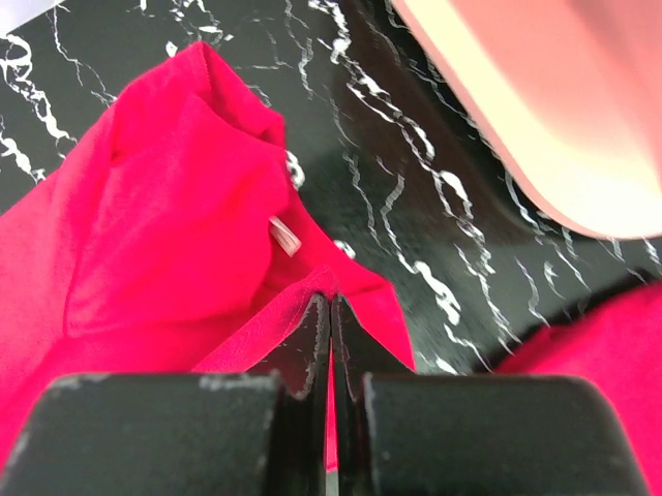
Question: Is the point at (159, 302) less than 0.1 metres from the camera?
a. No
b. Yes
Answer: a

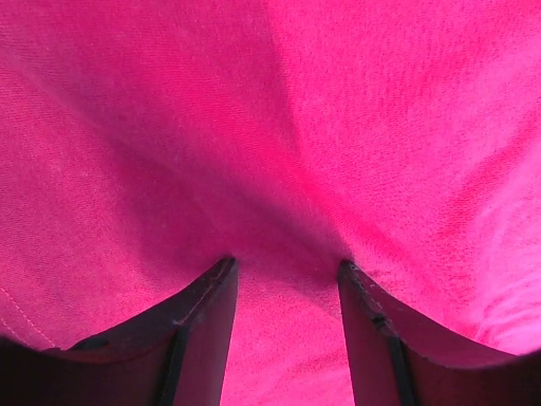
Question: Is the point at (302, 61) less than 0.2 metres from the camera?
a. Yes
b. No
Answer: a

